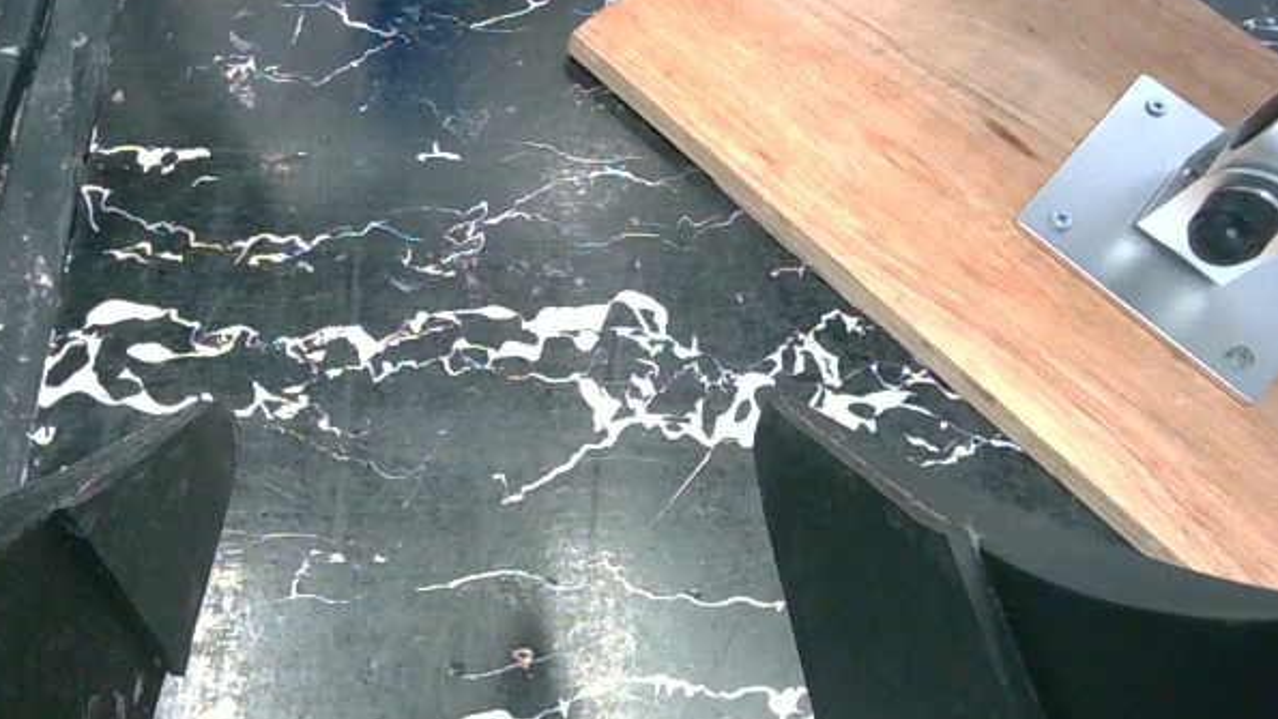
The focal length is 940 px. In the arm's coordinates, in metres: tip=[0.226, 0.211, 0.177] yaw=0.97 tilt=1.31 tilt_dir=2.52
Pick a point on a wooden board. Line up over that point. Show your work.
Wooden board: at (881, 48)
Spot straight below the gripper: (455, 573)
Error right in the image ≈ 0.169 m
Error up in the image ≈ 0.202 m
Image right, in the arm's axes = (cos(yaw), sin(yaw)) = (cos(0.97), sin(0.97)) = (0.565, 0.825)
Image up, in the arm's axes = (-sin(yaw), cos(yaw)) = (-0.825, 0.565)
Move = error right * image right + error up * image up = 0.169 * (0.565, 0.825) + 0.202 * (-0.825, 0.565) = (-0.071, 0.254) m
New position = tip + move = (0.226, 0.211) + (-0.071, 0.254) = (0.155, 0.465) m
Distance to move = sqrt((-0.071)^2 + 0.254^2) = 0.264 m
Lined up before moving (within 0.02 m)? 0.264 >= 0.02, so no
